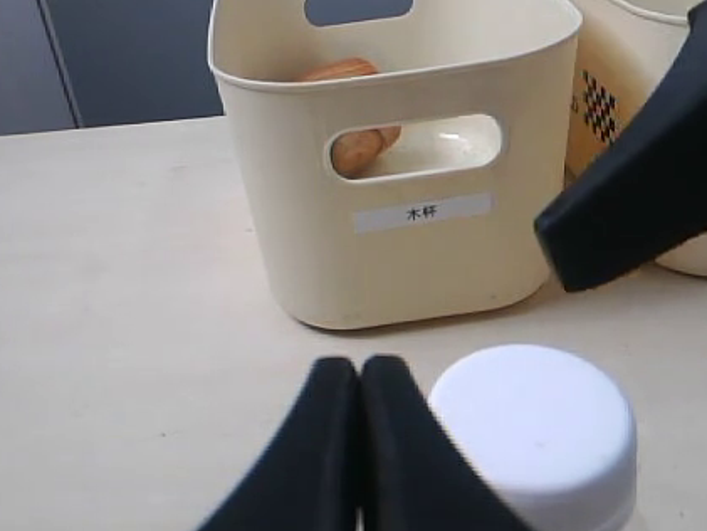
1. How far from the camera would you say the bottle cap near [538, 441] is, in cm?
Around 18.7 cm
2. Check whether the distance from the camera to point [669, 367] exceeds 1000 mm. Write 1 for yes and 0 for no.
0
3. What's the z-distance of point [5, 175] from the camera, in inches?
Around 25.6 in
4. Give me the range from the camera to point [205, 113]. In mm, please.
Around 1083 mm
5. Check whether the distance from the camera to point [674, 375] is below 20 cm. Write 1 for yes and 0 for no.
0
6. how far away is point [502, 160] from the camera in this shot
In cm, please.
Around 39.7 cm
